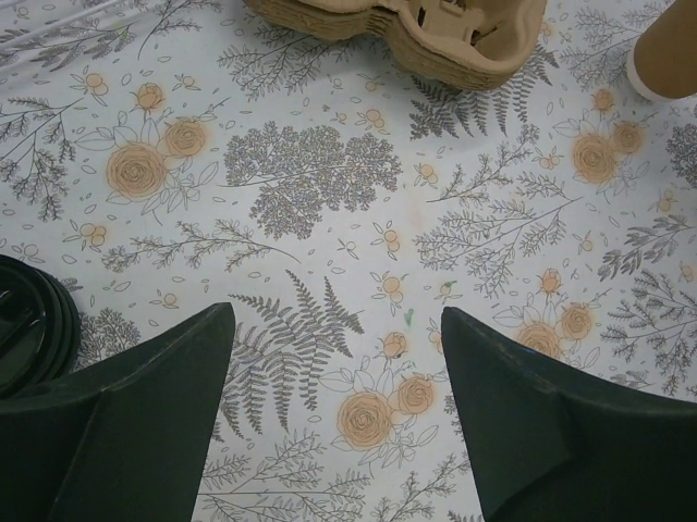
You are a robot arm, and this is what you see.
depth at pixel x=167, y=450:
0.10 meters
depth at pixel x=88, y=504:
0.07 meters
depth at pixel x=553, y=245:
0.35 meters
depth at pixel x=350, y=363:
0.31 meters
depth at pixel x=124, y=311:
0.28 meters
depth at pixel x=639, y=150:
0.37 meters
